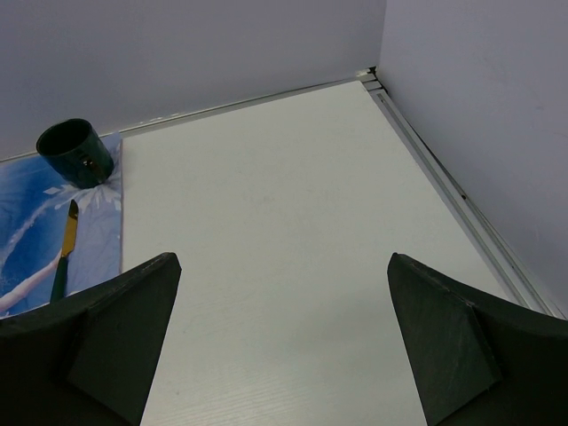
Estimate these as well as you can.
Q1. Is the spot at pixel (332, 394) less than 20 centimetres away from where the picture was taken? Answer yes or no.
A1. no

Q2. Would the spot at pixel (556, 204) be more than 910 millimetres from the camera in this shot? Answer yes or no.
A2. no

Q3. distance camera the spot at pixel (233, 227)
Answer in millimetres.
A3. Roughly 514 millimetres from the viewpoint.

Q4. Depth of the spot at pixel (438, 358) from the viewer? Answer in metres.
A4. It's about 0.099 metres away.

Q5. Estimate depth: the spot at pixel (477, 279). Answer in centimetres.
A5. It's about 42.8 centimetres away.

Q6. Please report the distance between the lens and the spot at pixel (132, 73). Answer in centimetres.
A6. The depth is 62.0 centimetres.

